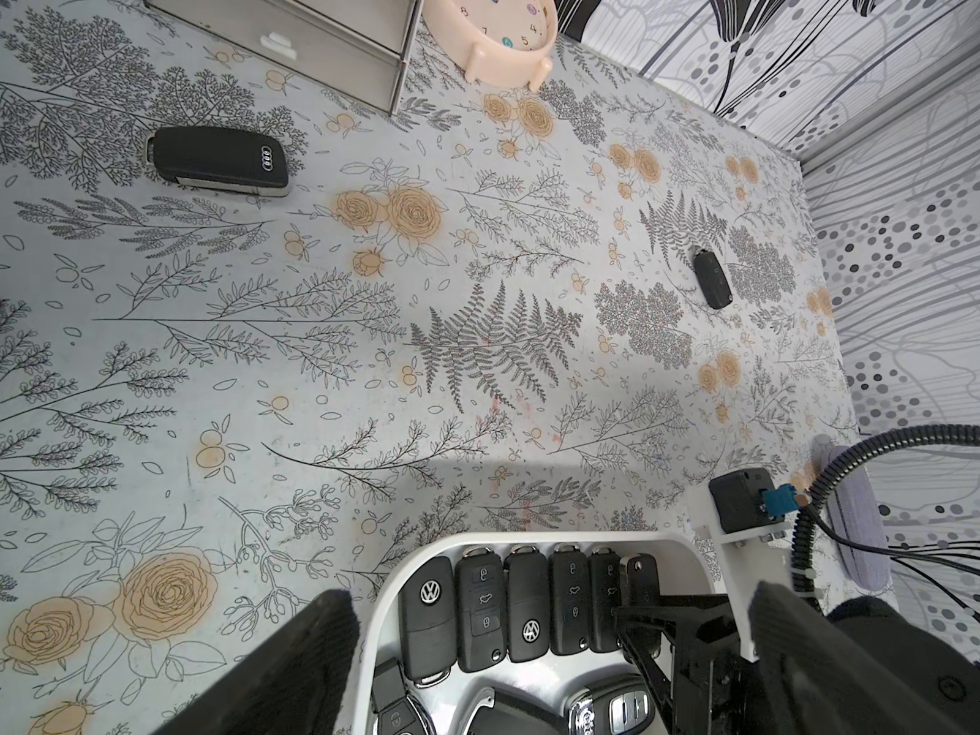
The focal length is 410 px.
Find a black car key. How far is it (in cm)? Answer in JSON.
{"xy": [480, 565], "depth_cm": 27.6}
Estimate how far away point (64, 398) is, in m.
0.21
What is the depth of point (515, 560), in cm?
29.1
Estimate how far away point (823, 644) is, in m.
0.07
